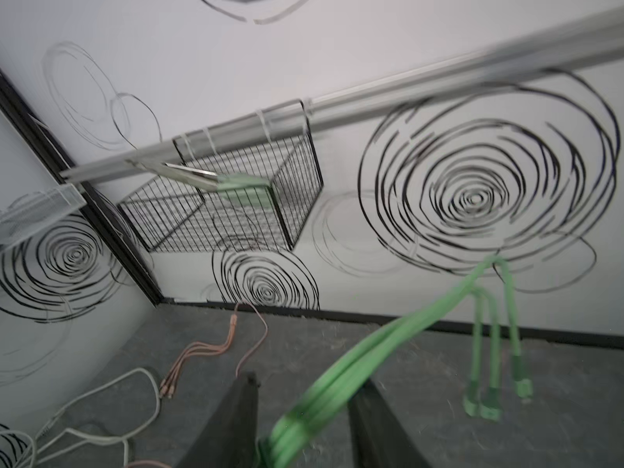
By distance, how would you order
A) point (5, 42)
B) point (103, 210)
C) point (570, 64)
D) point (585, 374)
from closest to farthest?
point (570, 64) → point (585, 374) → point (5, 42) → point (103, 210)

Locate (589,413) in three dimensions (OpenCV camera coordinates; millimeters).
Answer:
(371, 225, 370)

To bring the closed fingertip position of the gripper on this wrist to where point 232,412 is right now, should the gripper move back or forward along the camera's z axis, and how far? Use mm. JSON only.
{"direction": "back", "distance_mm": 24}

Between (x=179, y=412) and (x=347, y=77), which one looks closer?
(x=347, y=77)

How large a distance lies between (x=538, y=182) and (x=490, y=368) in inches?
11.07

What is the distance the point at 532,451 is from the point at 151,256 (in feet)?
3.06

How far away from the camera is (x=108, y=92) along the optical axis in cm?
49.3

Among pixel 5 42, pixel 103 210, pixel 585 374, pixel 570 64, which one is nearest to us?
pixel 570 64

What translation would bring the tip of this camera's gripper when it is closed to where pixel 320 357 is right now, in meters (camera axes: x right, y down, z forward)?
(0.021, 0.184, 0.438)

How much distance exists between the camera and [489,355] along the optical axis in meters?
0.46

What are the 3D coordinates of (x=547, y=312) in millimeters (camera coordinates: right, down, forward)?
(401, 125, 467)

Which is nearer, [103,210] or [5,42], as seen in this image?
[5,42]

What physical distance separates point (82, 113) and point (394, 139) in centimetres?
65.0

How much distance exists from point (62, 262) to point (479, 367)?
0.95 meters

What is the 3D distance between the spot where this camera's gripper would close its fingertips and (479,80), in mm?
342

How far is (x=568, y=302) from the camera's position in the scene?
1.467 ft

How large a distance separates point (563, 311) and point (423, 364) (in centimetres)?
24.3

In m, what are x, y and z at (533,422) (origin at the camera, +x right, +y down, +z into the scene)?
(0.304, 0.242, 0.377)

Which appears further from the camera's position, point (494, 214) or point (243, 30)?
point (494, 214)

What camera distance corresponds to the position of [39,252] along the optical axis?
0.61 metres

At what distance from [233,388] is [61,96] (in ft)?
2.50

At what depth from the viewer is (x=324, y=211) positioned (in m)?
0.51

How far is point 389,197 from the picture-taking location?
0.45 metres

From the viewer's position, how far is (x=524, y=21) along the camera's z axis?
0.923 ft

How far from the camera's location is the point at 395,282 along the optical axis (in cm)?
54.4

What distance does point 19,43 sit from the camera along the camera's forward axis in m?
0.49

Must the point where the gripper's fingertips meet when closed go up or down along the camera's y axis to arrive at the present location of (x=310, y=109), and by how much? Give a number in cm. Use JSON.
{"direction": "up", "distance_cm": 21.2}
